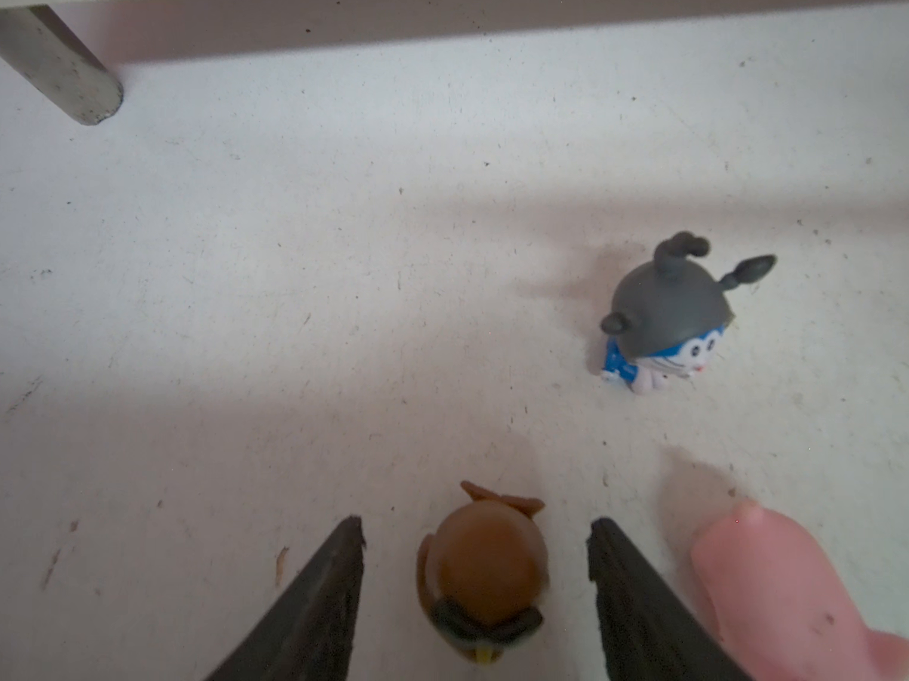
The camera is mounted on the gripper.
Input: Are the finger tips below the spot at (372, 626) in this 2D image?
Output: no
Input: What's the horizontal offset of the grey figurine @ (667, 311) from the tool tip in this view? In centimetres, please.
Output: right by 4.7 centimetres
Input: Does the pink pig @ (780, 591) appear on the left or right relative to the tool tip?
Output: right
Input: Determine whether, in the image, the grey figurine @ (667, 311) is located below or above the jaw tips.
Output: above
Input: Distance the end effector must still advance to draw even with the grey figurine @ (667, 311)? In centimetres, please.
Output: roughly 2.6 centimetres
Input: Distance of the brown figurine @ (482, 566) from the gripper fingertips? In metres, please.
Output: roughly 0.014 metres
